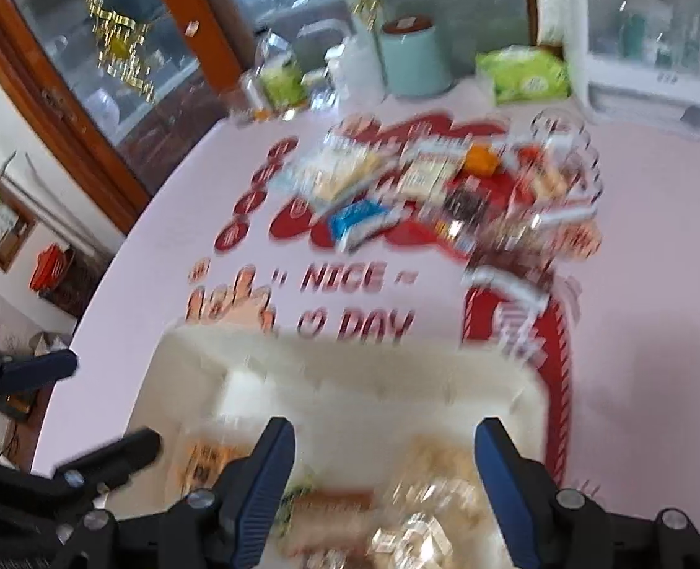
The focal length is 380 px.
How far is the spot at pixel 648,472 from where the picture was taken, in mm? Estimated at 192 mm.
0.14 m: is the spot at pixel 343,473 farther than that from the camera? Yep.
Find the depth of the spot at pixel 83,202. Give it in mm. Its depth is about 1251 mm.
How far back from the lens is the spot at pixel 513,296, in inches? It's about 12.6 in away.
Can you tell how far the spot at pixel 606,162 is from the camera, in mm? Depth: 385 mm.
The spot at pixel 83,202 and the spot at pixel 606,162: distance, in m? They're about 1.673 m apart.
